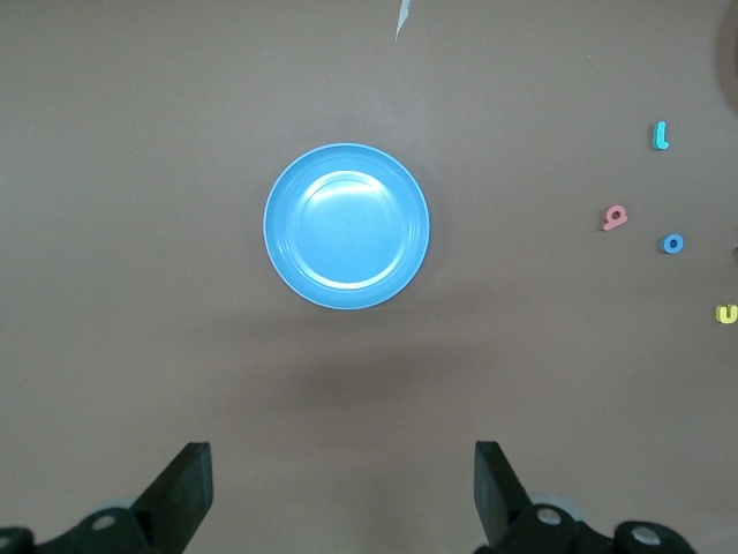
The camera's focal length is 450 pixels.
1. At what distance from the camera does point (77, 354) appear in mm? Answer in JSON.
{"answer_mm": 570}
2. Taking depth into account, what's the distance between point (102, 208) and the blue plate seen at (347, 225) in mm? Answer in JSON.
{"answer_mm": 301}
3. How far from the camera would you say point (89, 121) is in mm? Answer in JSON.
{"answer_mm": 525}
